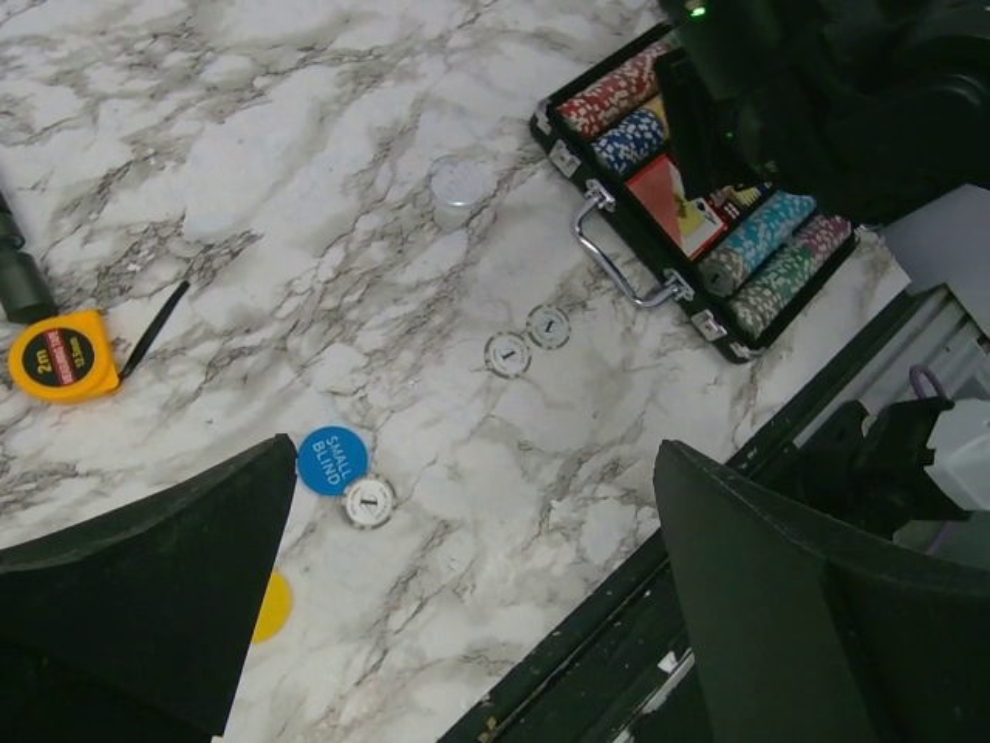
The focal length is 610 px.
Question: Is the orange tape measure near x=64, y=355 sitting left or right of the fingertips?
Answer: Left.

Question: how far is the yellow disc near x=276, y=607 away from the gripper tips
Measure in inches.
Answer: 12.7 in.

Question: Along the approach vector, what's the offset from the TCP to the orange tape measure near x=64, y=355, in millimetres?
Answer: 179 mm.

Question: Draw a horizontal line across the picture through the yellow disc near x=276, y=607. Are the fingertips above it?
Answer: Yes.

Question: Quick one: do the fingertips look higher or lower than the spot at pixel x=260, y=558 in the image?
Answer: Higher.

